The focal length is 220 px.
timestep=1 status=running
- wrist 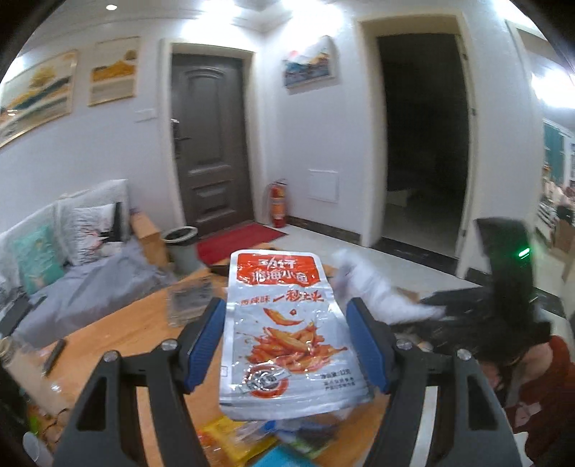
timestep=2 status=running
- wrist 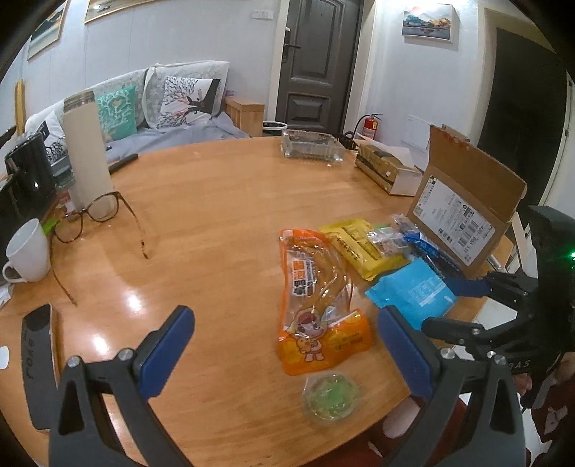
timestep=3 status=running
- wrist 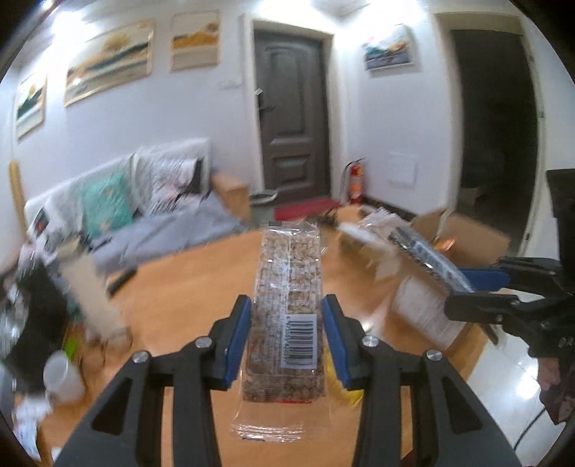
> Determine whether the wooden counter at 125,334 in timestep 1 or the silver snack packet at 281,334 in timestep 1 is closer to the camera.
The silver snack packet.
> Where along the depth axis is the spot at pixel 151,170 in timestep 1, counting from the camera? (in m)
Approx. 1.49 m.
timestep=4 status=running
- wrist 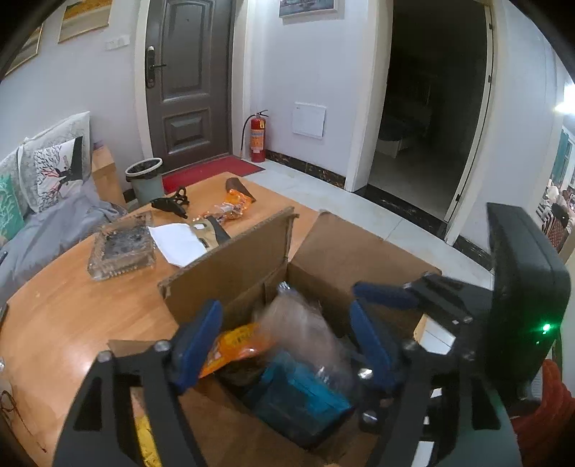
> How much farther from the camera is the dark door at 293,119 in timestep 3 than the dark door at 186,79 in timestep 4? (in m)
0.63 m.
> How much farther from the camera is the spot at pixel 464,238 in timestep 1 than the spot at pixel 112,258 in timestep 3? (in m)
0.53 m.
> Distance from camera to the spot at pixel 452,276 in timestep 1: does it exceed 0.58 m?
Yes.
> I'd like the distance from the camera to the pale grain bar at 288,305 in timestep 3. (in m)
Approx. 0.12 m.
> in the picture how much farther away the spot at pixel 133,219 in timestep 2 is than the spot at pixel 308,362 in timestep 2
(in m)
Approx. 0.12 m.
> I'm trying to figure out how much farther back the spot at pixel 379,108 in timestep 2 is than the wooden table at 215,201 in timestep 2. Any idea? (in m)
Approx. 1.56 m.
